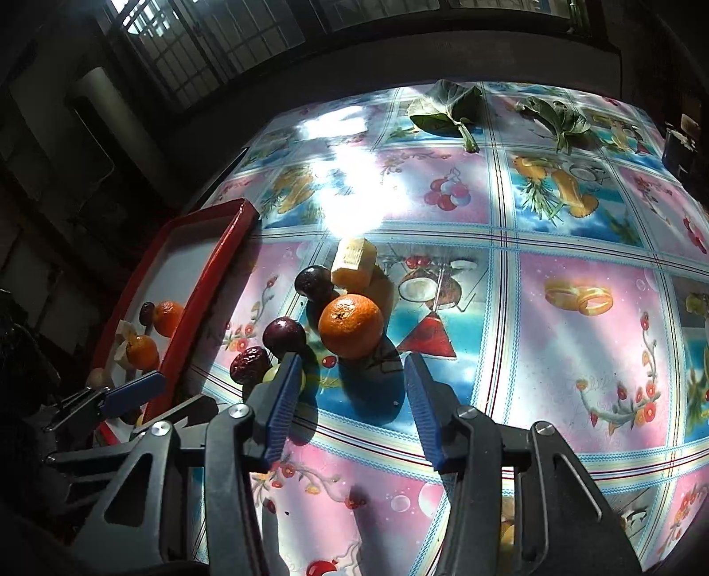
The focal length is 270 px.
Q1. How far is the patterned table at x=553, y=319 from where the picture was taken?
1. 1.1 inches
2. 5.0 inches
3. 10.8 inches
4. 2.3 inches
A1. 2.

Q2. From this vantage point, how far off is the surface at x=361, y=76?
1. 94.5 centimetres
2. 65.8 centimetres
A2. 1.

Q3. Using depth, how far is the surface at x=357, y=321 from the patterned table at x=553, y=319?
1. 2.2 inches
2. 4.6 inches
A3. 2.

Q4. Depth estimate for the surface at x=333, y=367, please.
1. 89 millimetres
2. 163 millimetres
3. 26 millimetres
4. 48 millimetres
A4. 2.

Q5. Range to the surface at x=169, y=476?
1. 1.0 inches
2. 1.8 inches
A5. 2.

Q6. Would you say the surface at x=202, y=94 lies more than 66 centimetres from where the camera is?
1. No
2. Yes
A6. 2.

